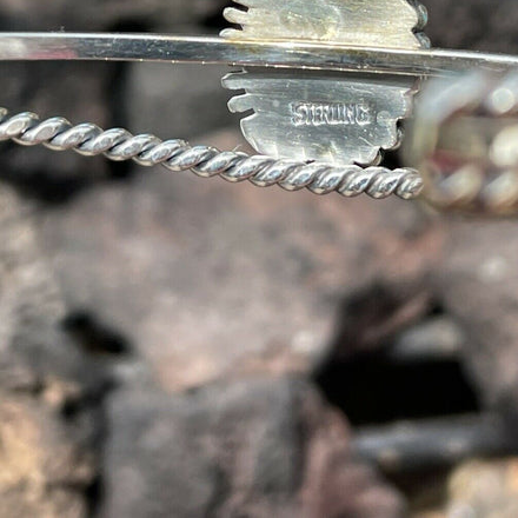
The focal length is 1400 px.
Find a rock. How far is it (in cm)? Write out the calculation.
Pixel: (236, 271)
Edge pixels: (55, 260), (416, 281)
Size in the image = √((416 − 55)² + (281 − 260)²) = 362 px
Actual size ≈ 14.0 cm
Distance from the camera = focal length × actual size / size in the image = 1400 × 14.0 / 362 = 54.1 cm
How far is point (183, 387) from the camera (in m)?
0.496
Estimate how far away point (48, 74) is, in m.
0.555
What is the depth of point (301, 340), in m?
0.517
